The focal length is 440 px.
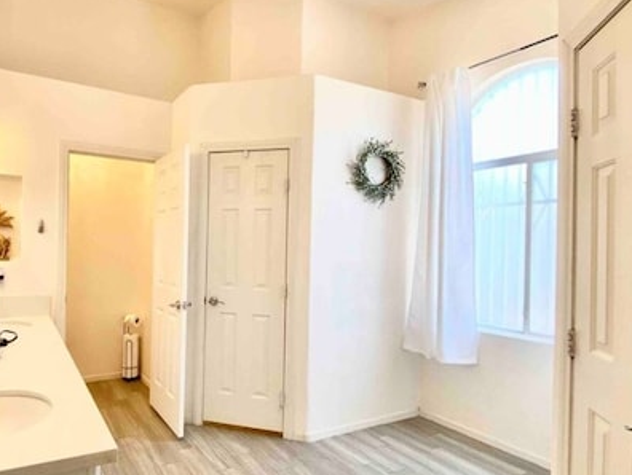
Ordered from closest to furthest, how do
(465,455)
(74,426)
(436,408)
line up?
(74,426) → (465,455) → (436,408)

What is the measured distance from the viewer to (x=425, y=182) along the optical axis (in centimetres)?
343

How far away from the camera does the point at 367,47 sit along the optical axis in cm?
393

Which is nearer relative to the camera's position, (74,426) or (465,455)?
(74,426)

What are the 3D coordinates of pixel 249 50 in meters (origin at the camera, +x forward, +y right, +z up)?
(3.52, -0.56, 1.51)

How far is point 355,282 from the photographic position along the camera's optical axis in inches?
128

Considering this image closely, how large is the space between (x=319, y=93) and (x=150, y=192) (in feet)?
6.07

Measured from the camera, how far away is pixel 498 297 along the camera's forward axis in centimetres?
327

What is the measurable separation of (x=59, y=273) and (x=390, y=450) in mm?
2590

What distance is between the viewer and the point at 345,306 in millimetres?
3203

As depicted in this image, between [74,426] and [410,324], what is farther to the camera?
[410,324]

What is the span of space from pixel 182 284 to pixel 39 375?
4.54ft

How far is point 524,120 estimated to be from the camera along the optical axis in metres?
3.25

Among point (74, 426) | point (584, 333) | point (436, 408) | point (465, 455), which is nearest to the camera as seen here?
point (74, 426)

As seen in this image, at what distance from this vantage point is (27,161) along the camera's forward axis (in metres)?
2.78

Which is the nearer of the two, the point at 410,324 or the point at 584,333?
the point at 584,333

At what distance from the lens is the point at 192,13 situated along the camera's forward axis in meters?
3.83

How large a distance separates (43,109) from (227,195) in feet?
4.77

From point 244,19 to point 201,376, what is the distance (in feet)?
9.28

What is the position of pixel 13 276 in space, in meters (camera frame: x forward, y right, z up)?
(2.71, -2.10, -0.27)

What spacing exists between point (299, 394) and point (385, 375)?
773 millimetres

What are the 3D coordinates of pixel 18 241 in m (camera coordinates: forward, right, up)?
(2.76, -2.10, -0.03)

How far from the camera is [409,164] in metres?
3.57
